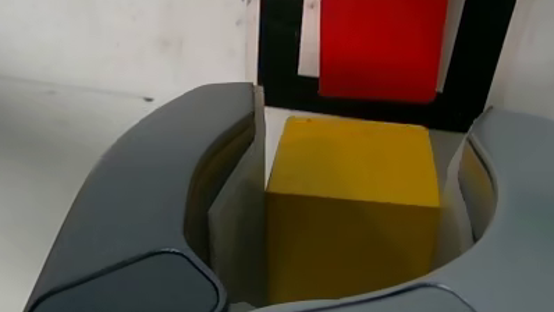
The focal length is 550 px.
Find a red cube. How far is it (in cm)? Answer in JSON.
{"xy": [384, 4], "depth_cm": 17.3}
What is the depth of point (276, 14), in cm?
22.2
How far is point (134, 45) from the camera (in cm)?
24.5
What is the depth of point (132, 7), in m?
0.23
